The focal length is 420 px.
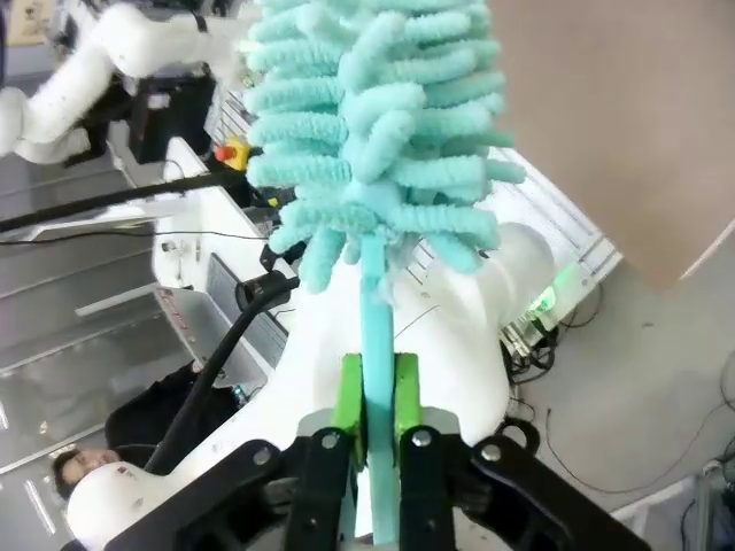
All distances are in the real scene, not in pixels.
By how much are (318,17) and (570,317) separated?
1.439 metres

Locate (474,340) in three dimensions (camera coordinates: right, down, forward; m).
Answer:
(0.107, 0.056, 0.400)

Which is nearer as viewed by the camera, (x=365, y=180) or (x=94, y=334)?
(x=365, y=180)

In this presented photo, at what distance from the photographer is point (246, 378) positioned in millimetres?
1036

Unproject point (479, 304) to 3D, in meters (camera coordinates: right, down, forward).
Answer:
(0.122, 0.023, 0.438)

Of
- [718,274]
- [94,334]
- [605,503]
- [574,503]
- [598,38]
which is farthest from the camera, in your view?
[94,334]

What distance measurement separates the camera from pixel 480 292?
46.1 centimetres

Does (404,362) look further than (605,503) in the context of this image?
No

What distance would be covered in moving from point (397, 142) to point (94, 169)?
4.450 meters

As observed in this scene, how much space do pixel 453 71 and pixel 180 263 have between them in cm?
130.0

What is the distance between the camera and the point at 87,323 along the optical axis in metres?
2.485

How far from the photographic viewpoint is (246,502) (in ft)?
0.291

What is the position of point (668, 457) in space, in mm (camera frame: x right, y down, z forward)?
(1135, 653, 1166)

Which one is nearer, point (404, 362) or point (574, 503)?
point (574, 503)

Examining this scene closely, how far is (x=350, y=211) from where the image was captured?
0.341ft

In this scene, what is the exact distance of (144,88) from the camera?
192.8 cm

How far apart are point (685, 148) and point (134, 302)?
128.51 inches

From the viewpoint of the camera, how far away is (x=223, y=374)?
37.68 inches

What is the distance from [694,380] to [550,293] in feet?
3.151

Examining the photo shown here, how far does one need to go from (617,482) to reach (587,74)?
5.246 feet

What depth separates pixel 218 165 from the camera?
1.054 meters

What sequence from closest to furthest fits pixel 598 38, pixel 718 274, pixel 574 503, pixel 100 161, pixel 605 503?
pixel 574 503 < pixel 598 38 < pixel 718 274 < pixel 605 503 < pixel 100 161

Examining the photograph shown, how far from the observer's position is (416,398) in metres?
0.119
